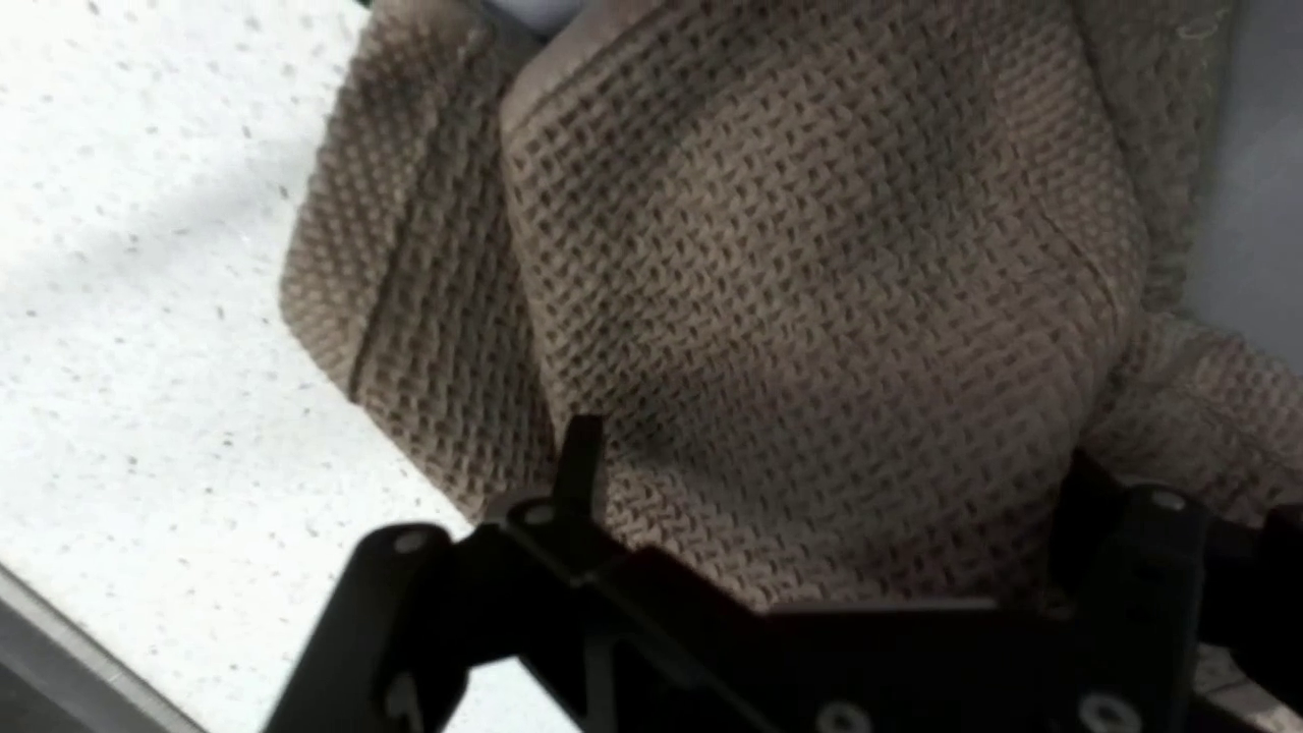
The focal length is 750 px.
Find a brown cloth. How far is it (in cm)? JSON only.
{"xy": [785, 230], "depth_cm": 13.4}
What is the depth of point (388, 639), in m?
0.090
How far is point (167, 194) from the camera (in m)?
0.167
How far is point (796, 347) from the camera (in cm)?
13.8
